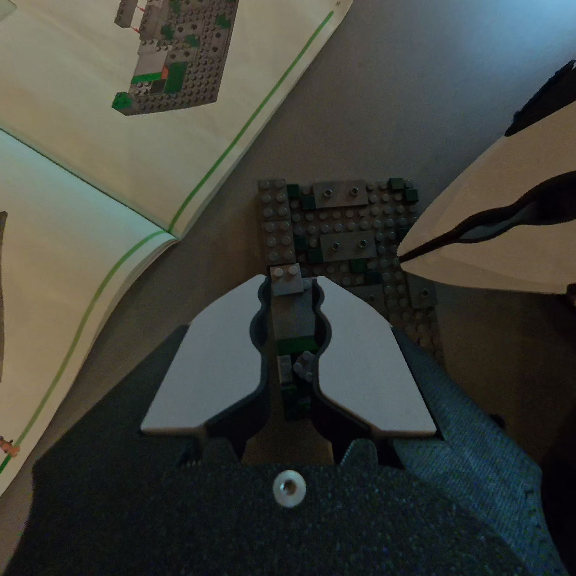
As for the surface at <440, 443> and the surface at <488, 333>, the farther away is the surface at <488, 333>.
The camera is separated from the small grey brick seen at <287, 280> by 149 millimetres.
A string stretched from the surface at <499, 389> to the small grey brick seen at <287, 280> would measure 143 millimetres.
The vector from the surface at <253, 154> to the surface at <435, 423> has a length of 167 millimetres.
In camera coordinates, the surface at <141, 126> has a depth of 166 millimetres.
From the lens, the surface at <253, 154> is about 172 millimetres away.
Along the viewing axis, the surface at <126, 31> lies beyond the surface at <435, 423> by 112 millimetres.
